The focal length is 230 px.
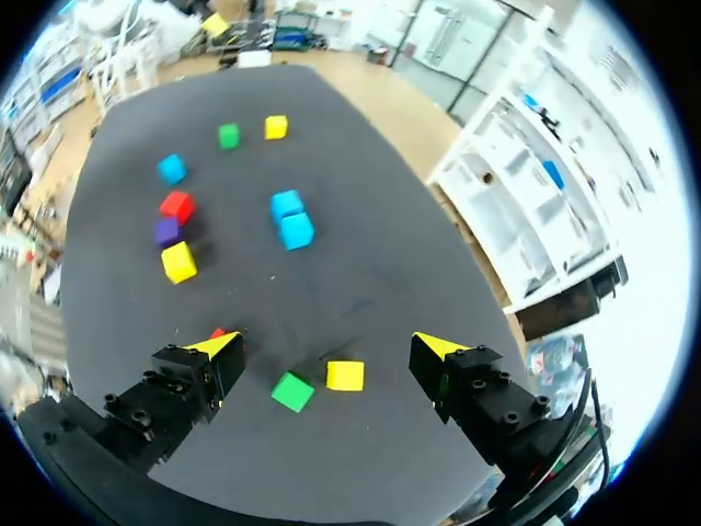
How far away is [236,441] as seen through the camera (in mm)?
169

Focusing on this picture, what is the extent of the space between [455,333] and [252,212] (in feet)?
1.103

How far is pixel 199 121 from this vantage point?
0.356 meters

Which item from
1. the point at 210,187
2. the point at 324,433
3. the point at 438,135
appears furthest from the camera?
the point at 438,135

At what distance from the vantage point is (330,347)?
0.805ft

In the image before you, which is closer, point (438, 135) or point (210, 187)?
point (210, 187)

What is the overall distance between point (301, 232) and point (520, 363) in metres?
0.461

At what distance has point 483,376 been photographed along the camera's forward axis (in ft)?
0.205

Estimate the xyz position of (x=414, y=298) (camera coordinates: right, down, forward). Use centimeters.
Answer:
(10.9, 6.0, 30.2)

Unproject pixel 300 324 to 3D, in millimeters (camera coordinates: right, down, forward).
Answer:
(-38, 78, 249)

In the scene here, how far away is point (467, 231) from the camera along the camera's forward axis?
4.733 ft

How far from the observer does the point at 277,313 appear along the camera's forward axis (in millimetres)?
248

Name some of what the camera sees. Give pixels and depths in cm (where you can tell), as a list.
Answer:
- matte yellow cube (346,376): 20.7 cm
- matte red cube (217,332)
- matte green cube (290,391): 18.7 cm

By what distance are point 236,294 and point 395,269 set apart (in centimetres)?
21.1

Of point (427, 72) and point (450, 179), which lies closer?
point (450, 179)

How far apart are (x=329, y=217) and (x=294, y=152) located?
0.474 feet

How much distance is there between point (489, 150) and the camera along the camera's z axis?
107.5 centimetres

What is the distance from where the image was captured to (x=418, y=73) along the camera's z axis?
104.27 inches
